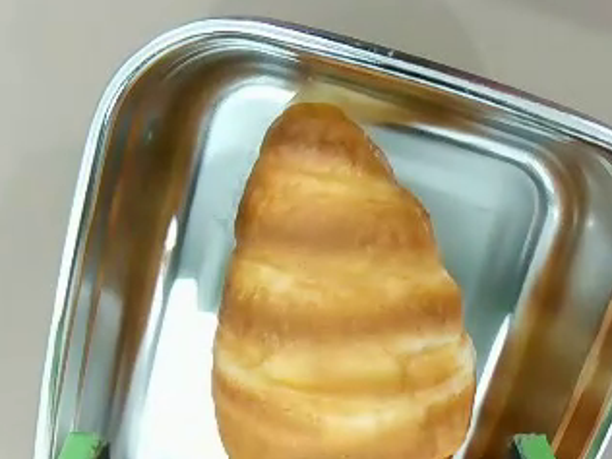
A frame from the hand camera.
### camera to the steel container at (157, 326) distance pls
Use m.
0.197 m

### Between the surface at (262, 438) and the surface at (16, 413), which is at greater depth?
The surface at (16, 413)

### Relative to the camera, is the surface at (72, 225) nearer than the surface at (250, 103)? Return a boolean.
True

### How far does the surface at (72, 225) sit from the steel container at (157, 326) in m?
0.063 m

### Need to know if the surface at (587, 392) is further from the camera than the surface at (467, 49). Return a boolean.
False

### Give the depth of the surface at (134, 394) relative to the camera. Use m.
0.201 m

### how far away is the surface at (16, 413) from the surface at (587, 392)
Use m.
0.178 m

